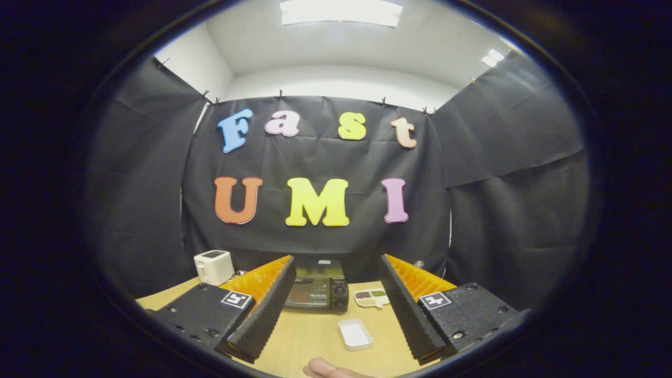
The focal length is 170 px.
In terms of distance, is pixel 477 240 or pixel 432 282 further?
pixel 477 240

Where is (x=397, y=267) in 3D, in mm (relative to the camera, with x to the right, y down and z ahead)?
(48, 71, 113)

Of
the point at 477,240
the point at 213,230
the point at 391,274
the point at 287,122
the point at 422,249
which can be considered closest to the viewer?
the point at 391,274

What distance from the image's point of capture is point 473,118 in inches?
26.43

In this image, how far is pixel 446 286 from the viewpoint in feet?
0.239

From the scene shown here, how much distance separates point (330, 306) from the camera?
0.436 m

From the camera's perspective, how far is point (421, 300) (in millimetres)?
60

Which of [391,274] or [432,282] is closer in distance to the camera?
[432,282]

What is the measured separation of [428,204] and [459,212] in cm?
22.6

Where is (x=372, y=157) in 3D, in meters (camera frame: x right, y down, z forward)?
(0.224, -0.226, 1.021)

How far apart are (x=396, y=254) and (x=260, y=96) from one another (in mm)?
1614

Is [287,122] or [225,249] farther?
[287,122]

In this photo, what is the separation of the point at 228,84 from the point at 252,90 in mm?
555

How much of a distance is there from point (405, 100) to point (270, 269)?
1986 mm

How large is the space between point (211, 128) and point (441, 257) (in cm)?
195.2

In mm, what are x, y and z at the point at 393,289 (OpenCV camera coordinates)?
(41, 83, 95)

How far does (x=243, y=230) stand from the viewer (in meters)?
0.821

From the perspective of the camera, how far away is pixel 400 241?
91.3cm

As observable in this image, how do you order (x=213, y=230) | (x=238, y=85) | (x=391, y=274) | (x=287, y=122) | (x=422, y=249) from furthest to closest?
1. (x=238, y=85)
2. (x=287, y=122)
3. (x=422, y=249)
4. (x=213, y=230)
5. (x=391, y=274)

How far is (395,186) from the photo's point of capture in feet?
3.192

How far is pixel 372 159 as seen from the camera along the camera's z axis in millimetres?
1018

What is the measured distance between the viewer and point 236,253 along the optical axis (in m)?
0.780

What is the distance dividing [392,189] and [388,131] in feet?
1.546
